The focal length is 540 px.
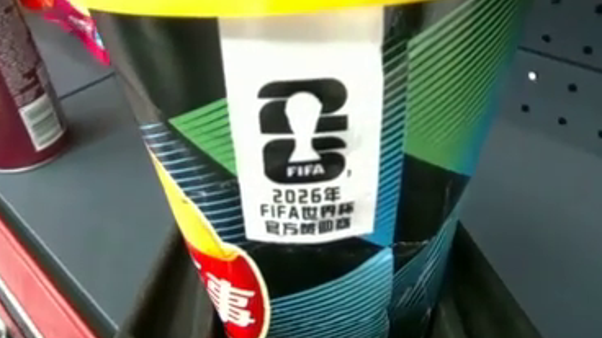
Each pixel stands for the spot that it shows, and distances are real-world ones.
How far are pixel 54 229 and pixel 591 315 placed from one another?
11.41 inches

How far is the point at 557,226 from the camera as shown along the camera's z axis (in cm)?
30.1

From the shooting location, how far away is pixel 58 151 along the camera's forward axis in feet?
1.23

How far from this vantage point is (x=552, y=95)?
14.59 inches

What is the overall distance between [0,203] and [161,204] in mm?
113

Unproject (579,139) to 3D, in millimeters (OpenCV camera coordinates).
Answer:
(180, -18, 362)

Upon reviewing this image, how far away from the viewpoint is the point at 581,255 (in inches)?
11.13

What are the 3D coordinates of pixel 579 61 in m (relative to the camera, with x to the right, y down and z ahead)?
(0.175, -0.067, 0.356)

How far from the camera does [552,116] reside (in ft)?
1.22

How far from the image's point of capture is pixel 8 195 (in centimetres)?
34.0

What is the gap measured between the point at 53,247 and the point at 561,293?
0.27m

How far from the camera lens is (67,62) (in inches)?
19.33

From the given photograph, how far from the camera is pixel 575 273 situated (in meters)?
0.27

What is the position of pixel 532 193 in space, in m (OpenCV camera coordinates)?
(0.135, 0.015, 0.324)

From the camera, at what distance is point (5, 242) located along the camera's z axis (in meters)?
0.32
